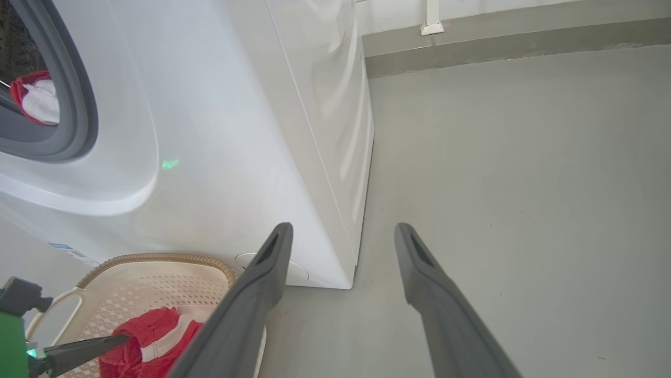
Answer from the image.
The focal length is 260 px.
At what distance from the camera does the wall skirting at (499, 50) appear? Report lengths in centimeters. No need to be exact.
75 cm
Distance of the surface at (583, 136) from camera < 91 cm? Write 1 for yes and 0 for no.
1
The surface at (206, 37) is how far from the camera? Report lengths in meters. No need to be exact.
0.14 m
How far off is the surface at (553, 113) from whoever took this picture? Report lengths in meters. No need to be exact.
0.56 m
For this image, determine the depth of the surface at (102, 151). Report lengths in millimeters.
256 mm
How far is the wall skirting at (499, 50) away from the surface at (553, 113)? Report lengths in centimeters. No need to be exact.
32 cm
